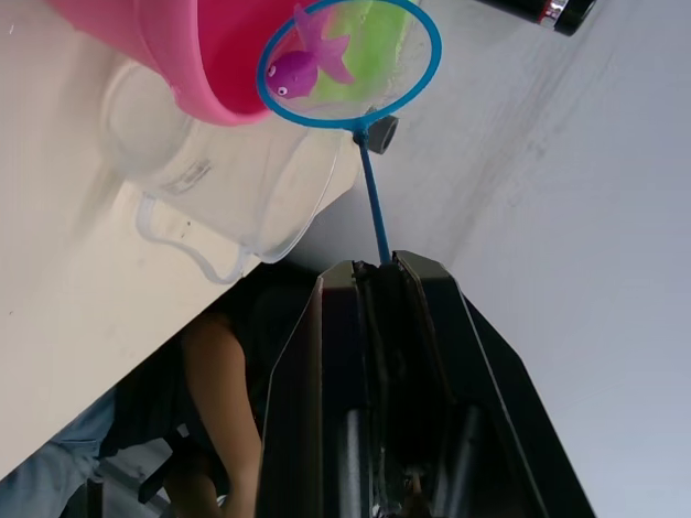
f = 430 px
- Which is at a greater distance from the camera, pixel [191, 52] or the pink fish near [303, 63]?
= pink fish near [303, 63]
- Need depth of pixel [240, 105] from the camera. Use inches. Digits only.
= 7.7
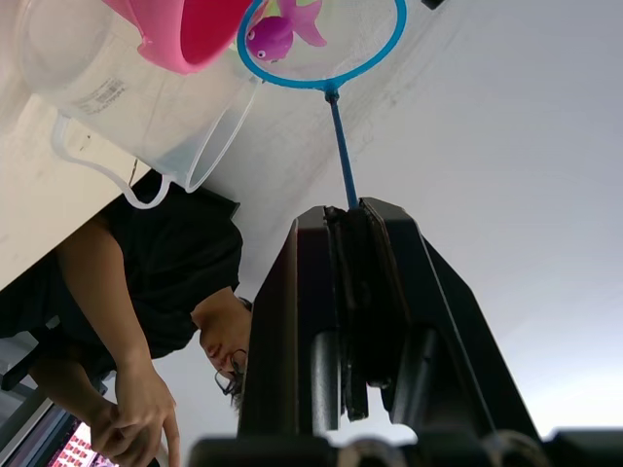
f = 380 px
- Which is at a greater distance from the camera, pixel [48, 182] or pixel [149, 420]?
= pixel [149, 420]
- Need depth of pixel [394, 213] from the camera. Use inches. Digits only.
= 3.0
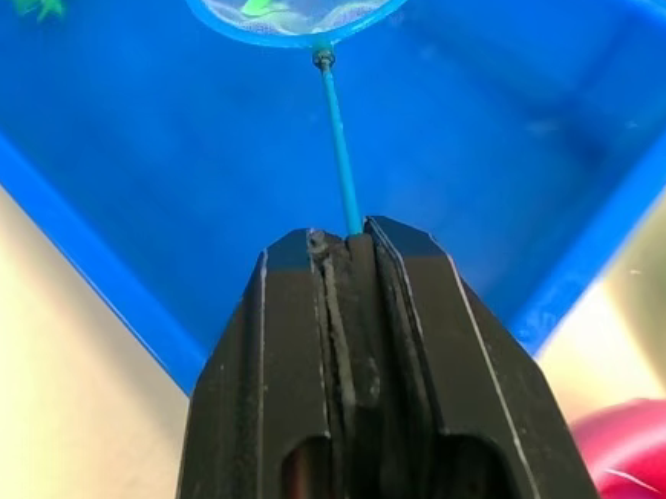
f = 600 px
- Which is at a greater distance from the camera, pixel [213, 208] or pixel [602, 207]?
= pixel [213, 208]
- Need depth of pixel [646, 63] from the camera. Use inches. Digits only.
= 7.9
